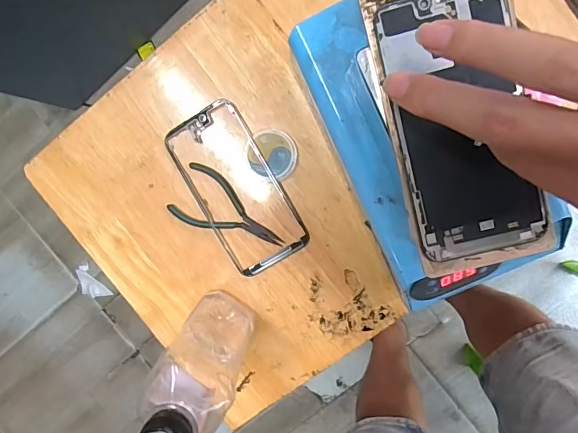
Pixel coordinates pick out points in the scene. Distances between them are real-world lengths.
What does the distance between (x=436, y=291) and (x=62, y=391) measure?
1.237m

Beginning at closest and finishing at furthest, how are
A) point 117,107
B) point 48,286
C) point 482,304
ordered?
1. point 117,107
2. point 482,304
3. point 48,286

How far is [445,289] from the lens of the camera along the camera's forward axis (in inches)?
14.04

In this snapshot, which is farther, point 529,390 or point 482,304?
point 482,304

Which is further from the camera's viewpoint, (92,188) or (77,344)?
(77,344)

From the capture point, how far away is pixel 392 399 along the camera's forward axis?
0.812 meters

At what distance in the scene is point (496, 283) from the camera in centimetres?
114.0

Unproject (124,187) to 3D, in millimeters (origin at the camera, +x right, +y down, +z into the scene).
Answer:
(-160, -28, 407)

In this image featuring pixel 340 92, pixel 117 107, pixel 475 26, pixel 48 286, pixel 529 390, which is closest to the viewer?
pixel 475 26

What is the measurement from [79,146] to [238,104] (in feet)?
0.521

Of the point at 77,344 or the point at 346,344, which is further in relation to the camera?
the point at 77,344

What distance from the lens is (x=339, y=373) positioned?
1196 millimetres

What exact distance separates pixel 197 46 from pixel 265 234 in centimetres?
18.4

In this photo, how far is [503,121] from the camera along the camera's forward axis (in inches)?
7.07

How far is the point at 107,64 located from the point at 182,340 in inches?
32.08

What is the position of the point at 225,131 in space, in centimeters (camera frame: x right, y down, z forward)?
(-5.9, -7.8, 39.4)

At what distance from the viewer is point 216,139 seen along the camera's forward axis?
39.6cm

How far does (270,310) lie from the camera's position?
423 millimetres

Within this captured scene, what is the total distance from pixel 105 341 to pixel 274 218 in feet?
3.393

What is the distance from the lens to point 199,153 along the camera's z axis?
399 mm

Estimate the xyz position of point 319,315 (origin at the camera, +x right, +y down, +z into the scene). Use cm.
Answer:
(2.9, 9.7, 42.2)

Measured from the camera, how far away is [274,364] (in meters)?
0.430

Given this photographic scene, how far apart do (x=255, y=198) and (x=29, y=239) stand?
953mm
